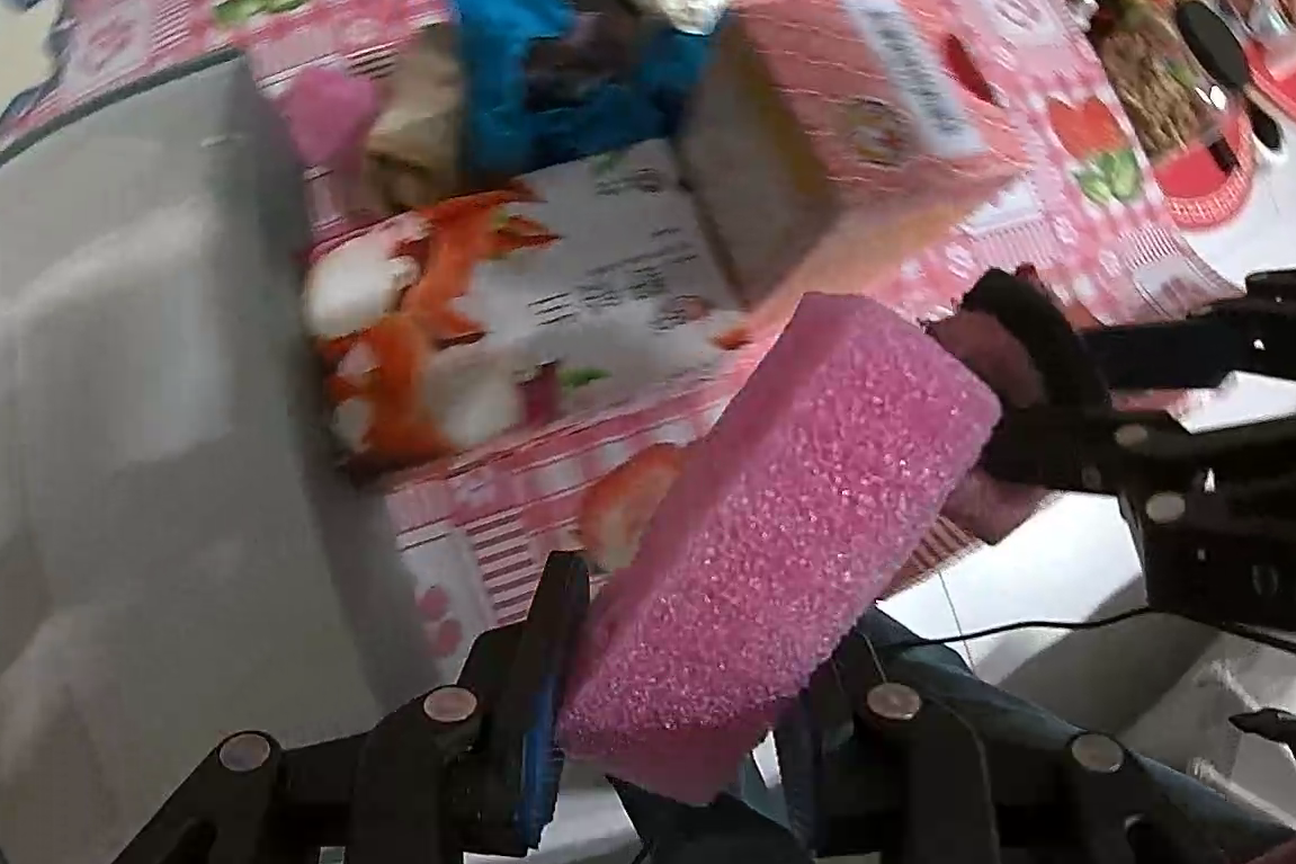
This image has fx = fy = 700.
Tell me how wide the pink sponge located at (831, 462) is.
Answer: ~1.3 inches
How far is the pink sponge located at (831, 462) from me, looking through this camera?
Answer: ~3.3 inches
